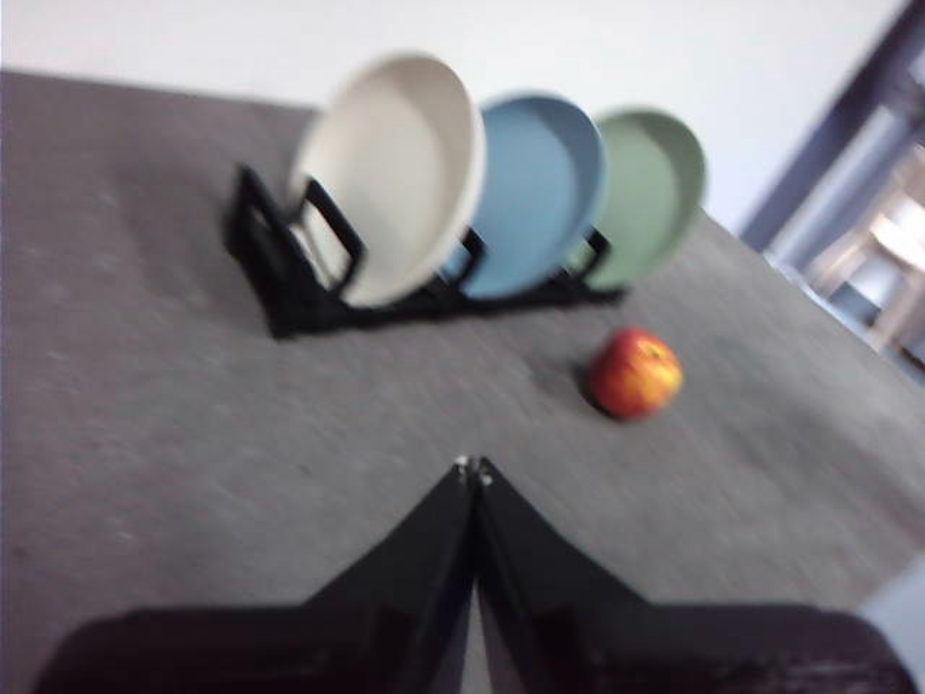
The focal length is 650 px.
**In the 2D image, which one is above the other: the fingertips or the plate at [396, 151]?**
The plate at [396, 151].

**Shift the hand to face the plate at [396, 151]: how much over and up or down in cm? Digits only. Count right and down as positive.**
[-6.2, -3.5]

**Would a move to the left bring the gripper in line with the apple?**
Nope.

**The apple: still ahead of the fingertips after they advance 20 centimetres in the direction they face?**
Yep.

